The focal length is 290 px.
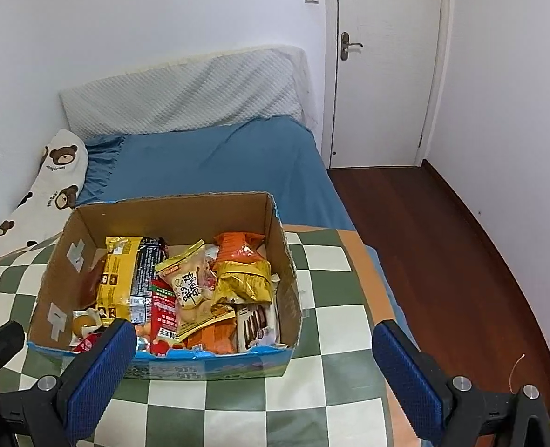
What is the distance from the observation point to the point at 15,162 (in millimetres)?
1009

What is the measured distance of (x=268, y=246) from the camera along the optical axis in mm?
487

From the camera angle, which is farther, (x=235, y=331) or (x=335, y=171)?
(x=335, y=171)

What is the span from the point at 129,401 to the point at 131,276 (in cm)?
19.1

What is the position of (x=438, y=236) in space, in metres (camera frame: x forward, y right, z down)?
(1.629, 1.049, 0.070)

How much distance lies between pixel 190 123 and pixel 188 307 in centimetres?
154.6

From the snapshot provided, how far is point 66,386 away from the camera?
0.057 m

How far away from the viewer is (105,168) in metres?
1.359

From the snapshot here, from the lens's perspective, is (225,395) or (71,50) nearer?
(225,395)

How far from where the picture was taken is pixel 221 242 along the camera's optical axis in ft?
1.486

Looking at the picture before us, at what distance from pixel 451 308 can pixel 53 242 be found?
1.666 meters

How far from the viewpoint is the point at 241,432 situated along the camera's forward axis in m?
0.294

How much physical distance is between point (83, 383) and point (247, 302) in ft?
1.066

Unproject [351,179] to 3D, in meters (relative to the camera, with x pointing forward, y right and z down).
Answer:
(2.019, 0.557, -0.320)

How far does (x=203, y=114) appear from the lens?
5.360 feet

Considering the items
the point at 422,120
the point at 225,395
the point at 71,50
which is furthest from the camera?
the point at 422,120

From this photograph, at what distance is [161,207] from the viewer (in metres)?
0.437

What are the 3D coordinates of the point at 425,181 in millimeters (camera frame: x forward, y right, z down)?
(2058, 1207, -345)

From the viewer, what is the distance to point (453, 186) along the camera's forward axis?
6.172ft

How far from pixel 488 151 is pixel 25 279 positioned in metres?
2.220

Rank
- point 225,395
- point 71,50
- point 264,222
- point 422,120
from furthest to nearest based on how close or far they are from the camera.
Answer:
1. point 422,120
2. point 71,50
3. point 264,222
4. point 225,395

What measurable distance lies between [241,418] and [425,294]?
4.353 ft
